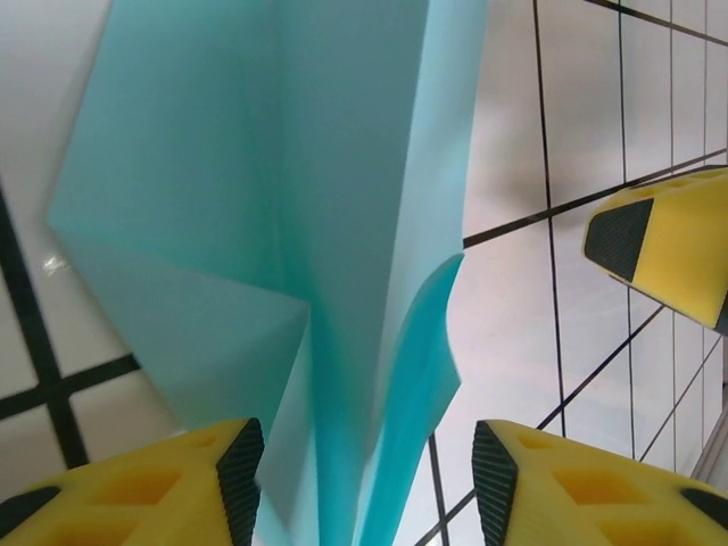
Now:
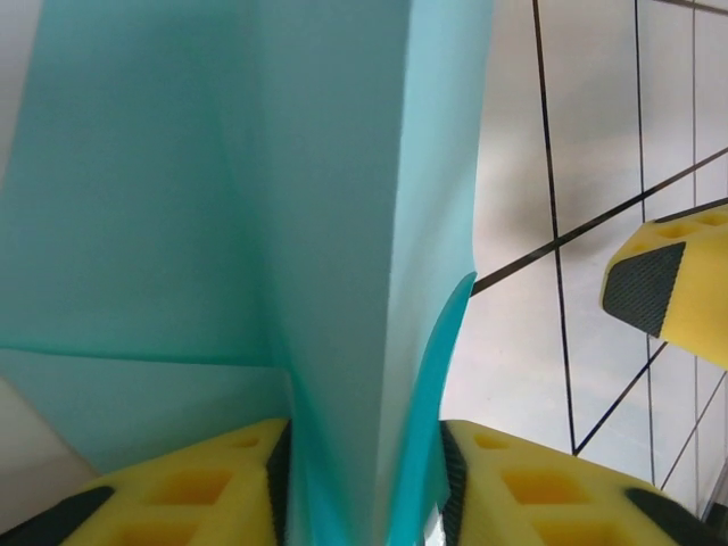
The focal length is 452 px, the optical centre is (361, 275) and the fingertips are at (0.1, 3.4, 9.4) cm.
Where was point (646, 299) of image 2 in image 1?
[621, 247]
